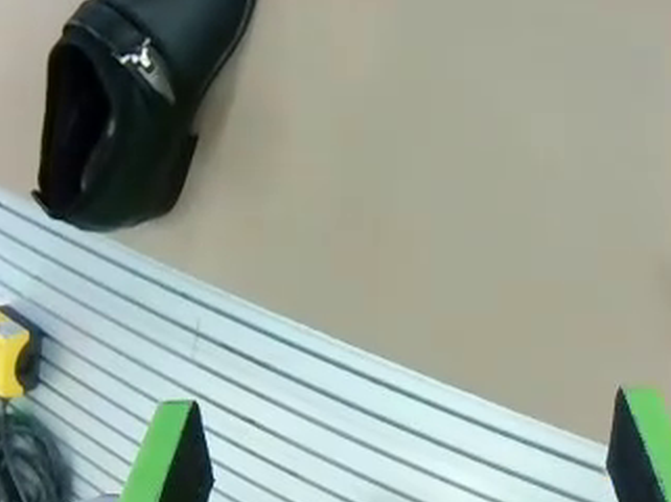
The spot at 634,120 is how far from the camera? About 378 millimetres.
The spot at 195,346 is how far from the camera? About 722 millimetres.
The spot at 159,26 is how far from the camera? About 446 millimetres.
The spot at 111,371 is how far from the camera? About 787 millimetres.
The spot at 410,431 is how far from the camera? About 621 millimetres.
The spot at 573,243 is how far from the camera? About 403 millimetres.
